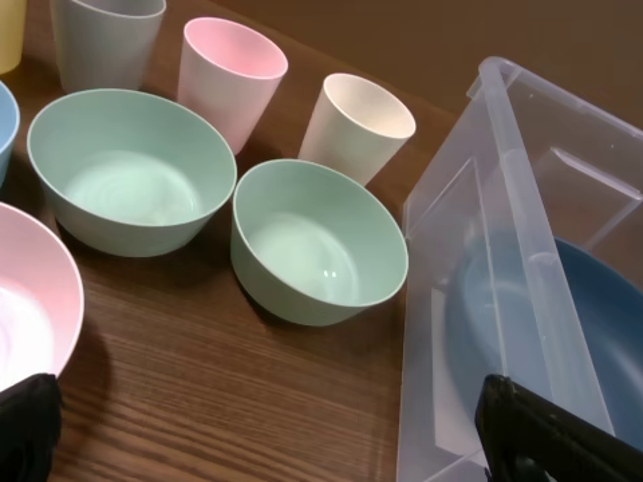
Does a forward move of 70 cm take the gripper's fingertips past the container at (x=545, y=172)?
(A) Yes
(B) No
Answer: (A)
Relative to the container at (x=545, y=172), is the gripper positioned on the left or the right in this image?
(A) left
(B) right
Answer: (A)
